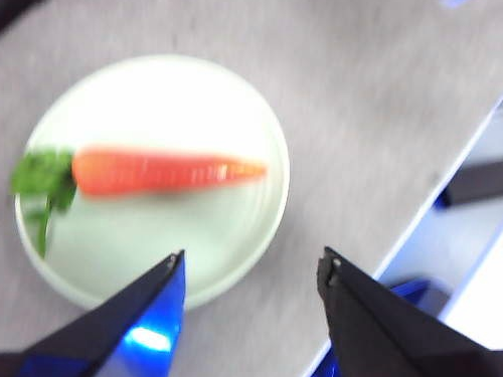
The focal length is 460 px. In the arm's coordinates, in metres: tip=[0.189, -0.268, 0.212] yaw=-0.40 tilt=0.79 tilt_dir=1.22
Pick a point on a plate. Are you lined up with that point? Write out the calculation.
Plate: at (165, 90)
Spot straight below the gripper: (269, 331)
Offset right in the image ≈ -0.084 m
Offset up in the image ≈ 0.194 m
Image right, in the arm's axes = (cos(yaw), sin(yaw)) = (cos(-0.40), sin(-0.40)) = (0.921, -0.389)
Image up, in the arm's axes = (-sin(yaw), cos(yaw)) = (0.389, 0.921)
Move = offset right × image right + offset up × image up = -0.084 × (0.921, -0.389) + 0.194 × (0.389, 0.921) = (-0.002, 0.211) m
Target = tip + move = (0.189, -0.268) + (-0.002, 0.211) = (0.187, -0.057) m
Distance to move = √((-0.002)² + 0.211²) = 0.211 m
Lined up (within 0.02 m)? 0.211 ≥ 0.02, so no
